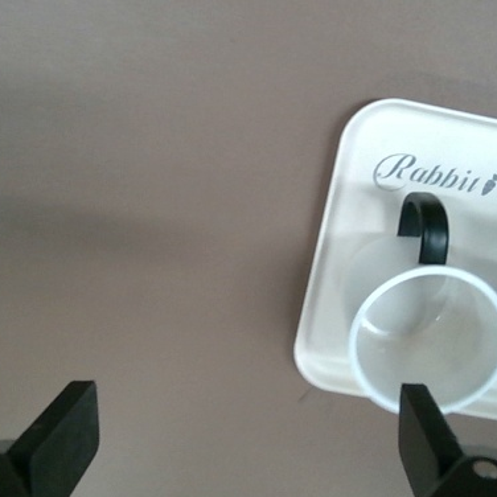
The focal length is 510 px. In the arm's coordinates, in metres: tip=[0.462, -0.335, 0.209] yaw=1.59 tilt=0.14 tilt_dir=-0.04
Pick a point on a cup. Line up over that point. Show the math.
Cup: at (430, 327)
Going straight down, the gripper lands at: (268, 235)
Offset right in the picture ≈ 0.120 m
Offset up in the picture ≈ -0.072 m
Picture right, in the arm's axes = (cos(yaw), sin(yaw)) = (cos(1.59), sin(1.59)) = (-0.019, 1.000)
Picture up, in the arm's axes = (-sin(yaw), cos(yaw)) = (-1.000, -0.019)
Move = offset right · picture right + offset up · picture up = 0.120 · (-0.019, 1.000) + (-0.072) · (-1.000, -0.019) = (0.070, 0.121) m
Target = tip + move = (0.462, -0.335) + (0.070, 0.121) = (0.532, -0.214) m
Distance to move = √(0.070² + 0.121²) = 0.140 m
Already lined up (within 0.02 m)? 0.140 ≥ 0.02, so no
